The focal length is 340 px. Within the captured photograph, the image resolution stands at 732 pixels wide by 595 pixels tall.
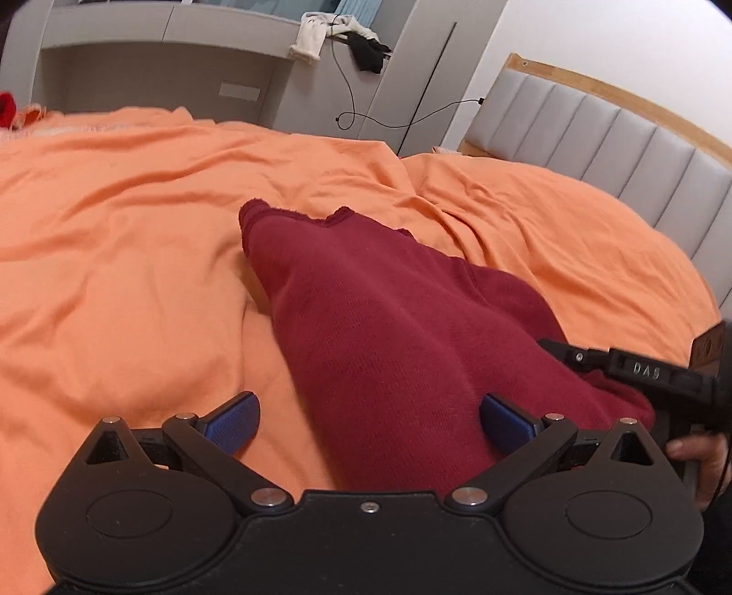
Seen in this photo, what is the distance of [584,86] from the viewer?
90.5 cm

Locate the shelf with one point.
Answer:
[228, 29]

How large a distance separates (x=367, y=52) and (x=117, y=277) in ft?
5.59

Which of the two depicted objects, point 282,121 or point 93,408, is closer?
point 93,408

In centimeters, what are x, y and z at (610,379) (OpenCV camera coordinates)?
(16.2, 4.2, 19.2)

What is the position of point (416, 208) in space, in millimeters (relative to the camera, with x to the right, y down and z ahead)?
(54, -137, 414)

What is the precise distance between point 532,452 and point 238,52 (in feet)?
7.34

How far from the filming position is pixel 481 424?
12.8 cm

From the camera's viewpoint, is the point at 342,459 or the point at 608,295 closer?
the point at 342,459

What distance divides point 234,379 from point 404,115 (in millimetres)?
1904

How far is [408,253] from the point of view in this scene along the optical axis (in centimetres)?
25.1

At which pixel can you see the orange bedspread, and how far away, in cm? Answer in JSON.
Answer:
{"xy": [114, 274], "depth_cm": 16.9}

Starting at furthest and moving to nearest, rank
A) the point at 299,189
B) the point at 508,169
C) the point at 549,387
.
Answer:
the point at 508,169 → the point at 299,189 → the point at 549,387

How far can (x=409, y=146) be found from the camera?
1795mm

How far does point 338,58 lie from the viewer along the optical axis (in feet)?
4.27

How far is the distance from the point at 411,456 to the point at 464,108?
2.10 metres

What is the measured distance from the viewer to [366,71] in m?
1.40

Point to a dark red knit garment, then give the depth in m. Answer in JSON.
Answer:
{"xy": [389, 320], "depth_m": 0.142}

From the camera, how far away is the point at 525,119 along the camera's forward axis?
3.618 feet

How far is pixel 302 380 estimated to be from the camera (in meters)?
0.15
